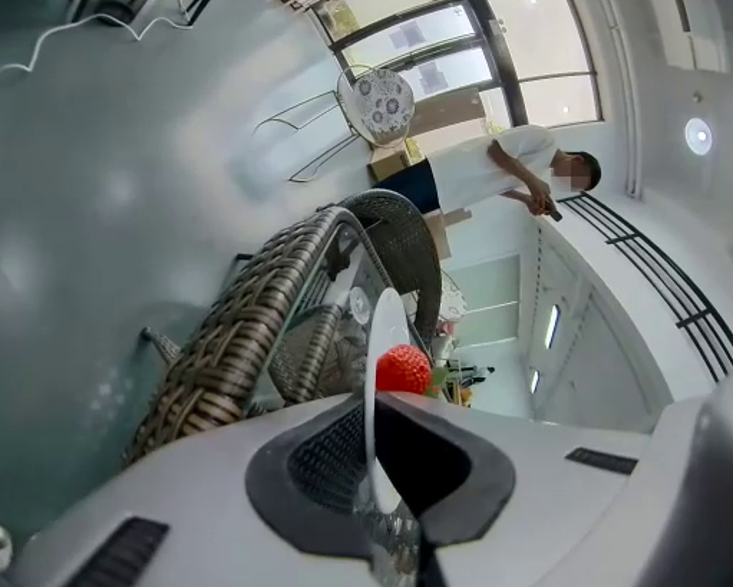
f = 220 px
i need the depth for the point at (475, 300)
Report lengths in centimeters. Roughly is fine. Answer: 495cm.
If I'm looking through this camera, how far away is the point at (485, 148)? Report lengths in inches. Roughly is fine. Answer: 29in.
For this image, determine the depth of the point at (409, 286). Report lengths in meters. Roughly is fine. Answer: 0.68m.
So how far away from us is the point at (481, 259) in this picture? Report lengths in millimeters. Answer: 4148mm.
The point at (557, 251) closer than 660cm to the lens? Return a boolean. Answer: True
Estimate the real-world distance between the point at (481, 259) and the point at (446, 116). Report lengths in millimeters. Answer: 2757mm.
